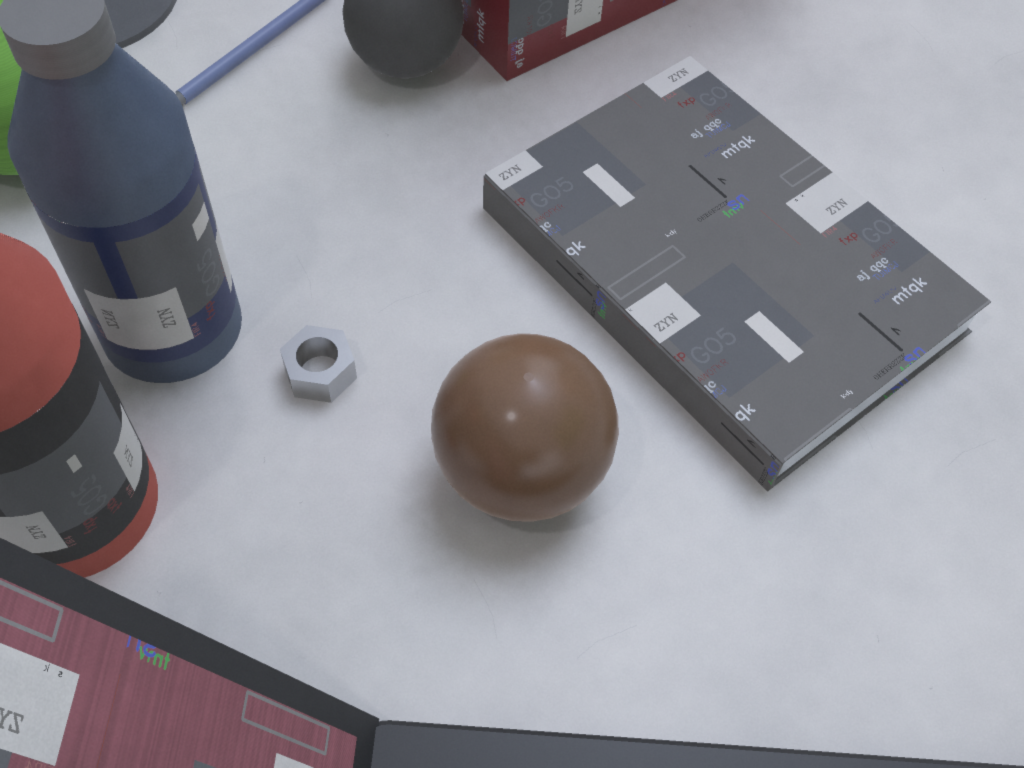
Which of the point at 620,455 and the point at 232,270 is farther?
the point at 232,270

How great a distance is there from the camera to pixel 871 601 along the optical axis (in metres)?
0.42

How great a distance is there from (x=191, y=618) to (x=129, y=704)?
115 mm

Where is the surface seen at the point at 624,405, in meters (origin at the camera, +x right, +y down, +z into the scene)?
(0.044, 0.009, 0.456)

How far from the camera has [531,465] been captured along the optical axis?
1.247 ft

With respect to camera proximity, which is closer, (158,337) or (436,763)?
(436,763)

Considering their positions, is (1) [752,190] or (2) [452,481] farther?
(1) [752,190]

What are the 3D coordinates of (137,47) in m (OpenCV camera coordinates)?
(-0.180, -0.162, 0.555)

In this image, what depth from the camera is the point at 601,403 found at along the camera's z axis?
39.2cm

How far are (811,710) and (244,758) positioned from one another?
0.19 meters

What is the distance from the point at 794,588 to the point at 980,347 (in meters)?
0.14

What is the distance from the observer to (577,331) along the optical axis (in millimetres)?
475

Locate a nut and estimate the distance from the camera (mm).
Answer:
[311, 348], 458 mm

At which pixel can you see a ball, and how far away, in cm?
(524,427), 37.8 cm

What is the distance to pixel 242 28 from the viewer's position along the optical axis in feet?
1.85

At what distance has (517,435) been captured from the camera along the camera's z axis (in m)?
0.38

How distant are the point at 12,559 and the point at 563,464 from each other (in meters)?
0.17

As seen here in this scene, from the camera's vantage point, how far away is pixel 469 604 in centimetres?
41.1

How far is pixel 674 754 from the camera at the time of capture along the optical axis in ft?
1.22
